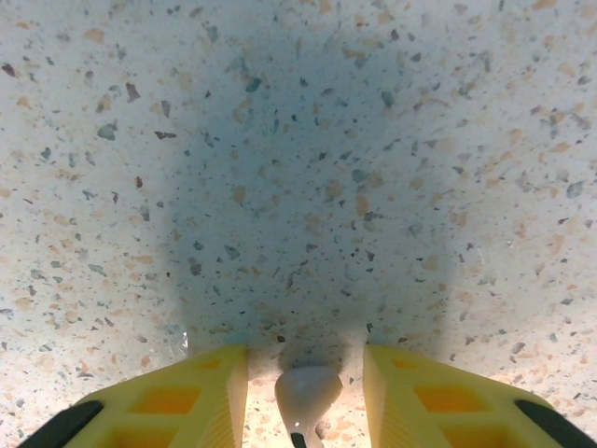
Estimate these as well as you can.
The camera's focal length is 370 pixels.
range the surface at (349, 280) to the surface at (285, 153) (centimetres): 3.2
the surface at (114, 352) distance from viewpoint (centimetres): 9.3
the surface at (343, 279) range from camera (centimetres): 8.4
the surface at (52, 127) observed depth (centimetres): 7.5
the surface at (543, 328) → the surface at (343, 279) length (centimetres): 5.0
the surface at (157, 143) z distance from camera (centimetres): 7.5
